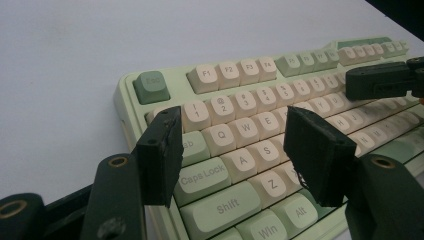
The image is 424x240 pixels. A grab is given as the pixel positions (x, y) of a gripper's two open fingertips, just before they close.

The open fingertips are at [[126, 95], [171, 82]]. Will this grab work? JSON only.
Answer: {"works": true}

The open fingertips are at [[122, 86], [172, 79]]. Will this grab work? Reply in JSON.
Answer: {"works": true}

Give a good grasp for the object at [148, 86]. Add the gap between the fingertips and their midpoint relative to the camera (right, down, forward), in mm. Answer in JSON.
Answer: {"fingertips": [[102, 82], [198, 95]], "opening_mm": 60, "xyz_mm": [-38, -20, 139]}

